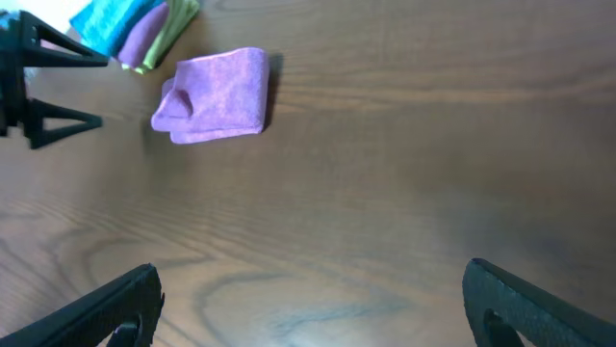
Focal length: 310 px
pixel (410, 82) z distance from camera (meters) = 0.32
dist pixel (323, 241) to pixel (410, 82) (meters) = 0.18
pixel (323, 241) depth from viewpoint (meters) = 0.28
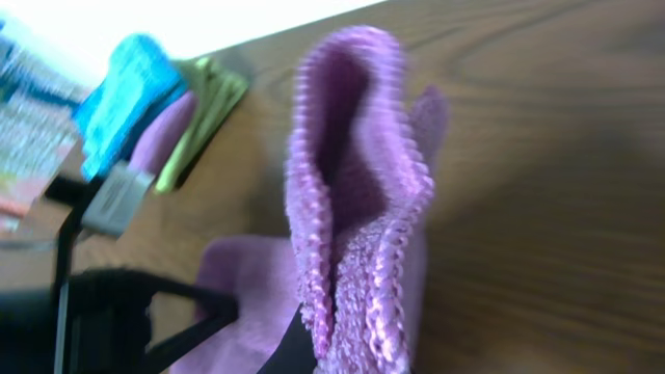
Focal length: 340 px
pixel (260, 161) z distance from camera (meters) = 0.33
dist pixel (449, 192) to pixel (260, 161) (meters) = 0.19
pixel (196, 274) depth from viewpoint (meters) = 0.30
